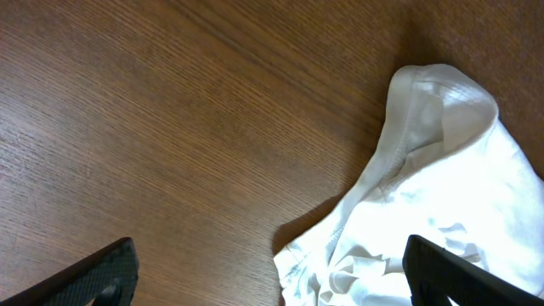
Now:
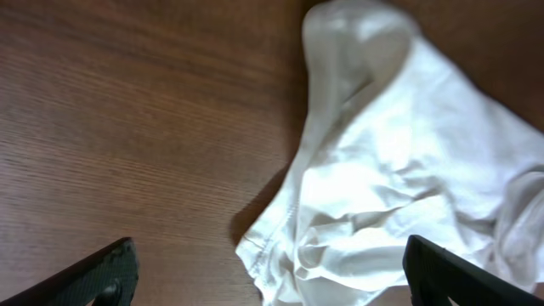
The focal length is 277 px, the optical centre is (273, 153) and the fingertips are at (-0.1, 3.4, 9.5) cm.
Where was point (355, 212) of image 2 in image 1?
[390, 256]
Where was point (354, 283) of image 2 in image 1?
out of view
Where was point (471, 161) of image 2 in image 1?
[518, 241]
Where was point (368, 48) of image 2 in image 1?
[447, 113]
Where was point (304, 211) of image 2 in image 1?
[345, 239]
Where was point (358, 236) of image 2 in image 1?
[388, 278]
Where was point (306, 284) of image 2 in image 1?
out of view
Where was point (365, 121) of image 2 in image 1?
[428, 173]
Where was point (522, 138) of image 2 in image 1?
out of view
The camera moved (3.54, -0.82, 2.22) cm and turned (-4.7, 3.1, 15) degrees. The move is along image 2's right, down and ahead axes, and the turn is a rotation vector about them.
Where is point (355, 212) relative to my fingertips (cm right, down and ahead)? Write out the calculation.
Match in image 1: (390, 256)
Lens distortion: small
Corrected for the turn = (390, 256) rotated by (4.7, -3.1, -15) degrees = (389, 199)
Shift in x = 389 - 355 = 34 px
Pixels from centre = 389 - 273 = 116 px
Depth = (focal length * move right - pixels from centre * move ahead) / shift = (277 * 3.54 - 116 * 2.22) / 34 = (980.58 - 257.52) / 34 = 723.06 / 34 = 21.3 cm
Right of the camera = (x - centre x) * depth / focal length = (355 - 273) * 21.3 / 277 = 6.3 cm
Down from the camera = (y - centre y) * depth / focal length = (212 - 153) * 21.3 / 277 = 4.5 cm
From the fingertips = (right, down, depth) - fingertips = (6.3, 4.5, 21.3) - (-0.1, 3.4, 9.5) = (6.4, 1.1, 11.8) cm
Is that point where the fingertips would close? no
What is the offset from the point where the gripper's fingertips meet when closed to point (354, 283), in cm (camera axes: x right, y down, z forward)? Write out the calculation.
Match in image 1: out of view, so can't triangulate
Depth by eye ~ 22.0 cm
Right of the camera = (x - centre x) * depth / focal length = (354 - 273) * 22.0 / 277 = 6.4 cm
Down from the camera = (y - centre y) * depth / focal length = (283 - 153) * 22.0 / 277 = 10.3 cm
From the fingertips = (right, down, depth) - fingertips = (6.4, 10.3, 22.0) - (-0.1, 3.4, 9.5) = (6.5, 6.9, 12.5) cm
Is that point where the fingertips would close? no
